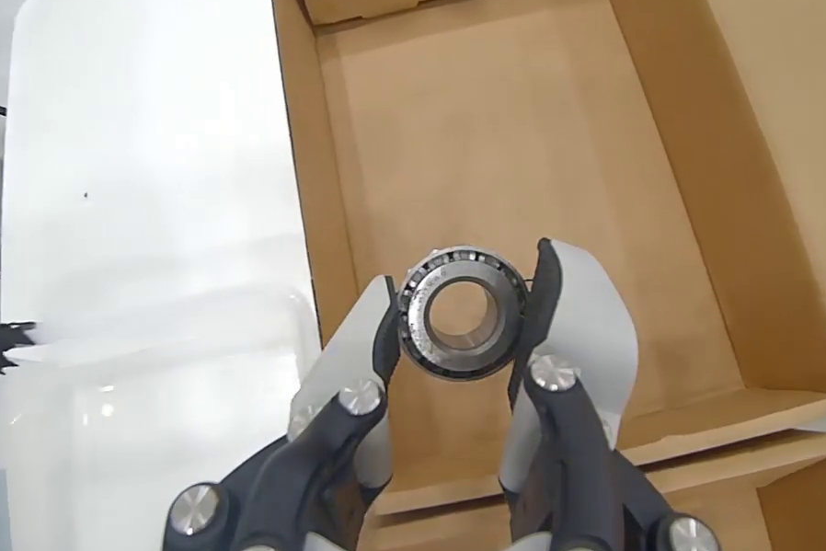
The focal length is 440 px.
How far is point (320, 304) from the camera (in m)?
0.193
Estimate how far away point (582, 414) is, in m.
0.078
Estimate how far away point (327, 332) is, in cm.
19.3
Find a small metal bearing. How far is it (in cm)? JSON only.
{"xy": [474, 355], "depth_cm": 12.3}
